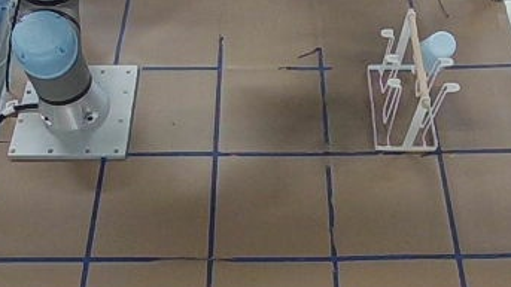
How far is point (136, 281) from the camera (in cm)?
104.3
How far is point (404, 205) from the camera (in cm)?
111.6
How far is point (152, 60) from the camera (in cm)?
131.0
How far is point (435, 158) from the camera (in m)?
1.168
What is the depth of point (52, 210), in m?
1.117
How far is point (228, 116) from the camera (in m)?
1.230
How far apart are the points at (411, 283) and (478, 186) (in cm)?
26.6
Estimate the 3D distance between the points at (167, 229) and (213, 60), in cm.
44.7
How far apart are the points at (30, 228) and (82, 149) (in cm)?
19.7
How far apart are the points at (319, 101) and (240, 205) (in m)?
0.318
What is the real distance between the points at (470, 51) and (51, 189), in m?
1.005
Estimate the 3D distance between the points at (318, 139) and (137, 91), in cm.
42.8
